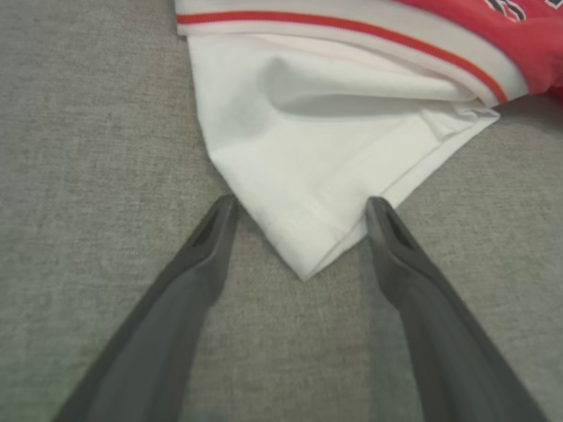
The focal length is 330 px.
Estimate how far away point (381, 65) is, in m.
0.12
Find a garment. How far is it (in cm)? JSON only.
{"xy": [485, 21], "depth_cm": 11.6}
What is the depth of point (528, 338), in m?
0.09
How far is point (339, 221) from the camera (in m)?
0.10
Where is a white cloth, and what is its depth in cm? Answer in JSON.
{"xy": [334, 124], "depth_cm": 11.4}
